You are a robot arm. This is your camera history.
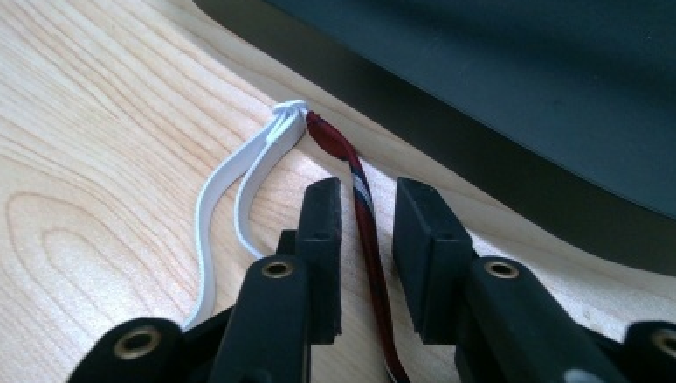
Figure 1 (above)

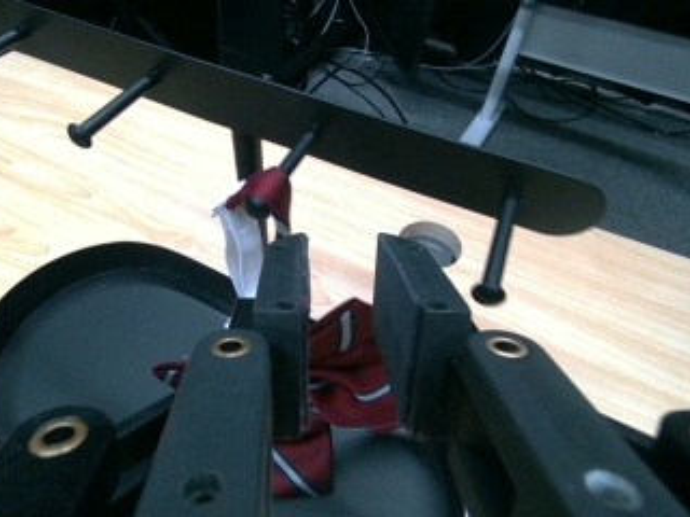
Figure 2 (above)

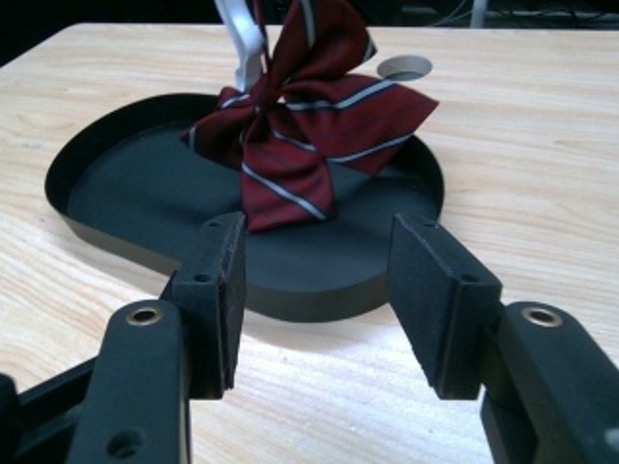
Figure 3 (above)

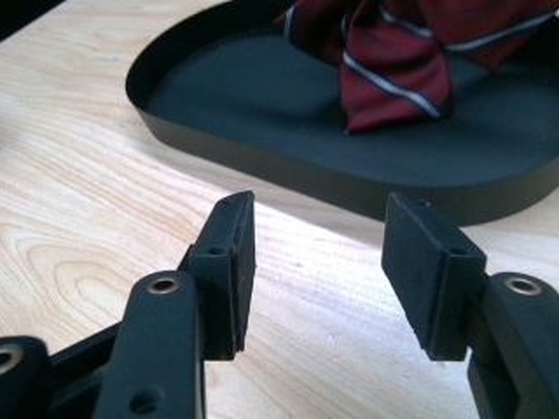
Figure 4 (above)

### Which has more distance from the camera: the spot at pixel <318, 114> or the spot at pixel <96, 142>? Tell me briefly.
The spot at pixel <96, 142> is the farther one.

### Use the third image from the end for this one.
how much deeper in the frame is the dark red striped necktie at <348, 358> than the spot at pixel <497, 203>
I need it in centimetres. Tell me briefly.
By about 5.2 cm.

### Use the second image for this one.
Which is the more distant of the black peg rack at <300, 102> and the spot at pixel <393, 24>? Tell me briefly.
Probably the spot at pixel <393, 24>.

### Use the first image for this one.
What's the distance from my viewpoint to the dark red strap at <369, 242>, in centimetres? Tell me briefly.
About 9.7 cm.

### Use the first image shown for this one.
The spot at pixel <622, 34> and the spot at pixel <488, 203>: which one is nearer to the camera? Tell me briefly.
The spot at pixel <488, 203> is in front.

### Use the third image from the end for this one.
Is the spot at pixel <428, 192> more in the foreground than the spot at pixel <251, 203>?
No.

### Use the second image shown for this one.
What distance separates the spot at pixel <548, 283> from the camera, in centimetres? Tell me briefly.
Approximately 36.0 cm.

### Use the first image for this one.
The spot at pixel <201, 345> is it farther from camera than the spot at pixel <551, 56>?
No.

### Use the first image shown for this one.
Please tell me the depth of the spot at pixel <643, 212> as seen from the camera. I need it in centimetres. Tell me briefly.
The depth is 8.6 cm.

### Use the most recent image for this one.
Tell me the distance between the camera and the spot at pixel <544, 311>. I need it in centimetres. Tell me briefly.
Depth: 6.0 cm.

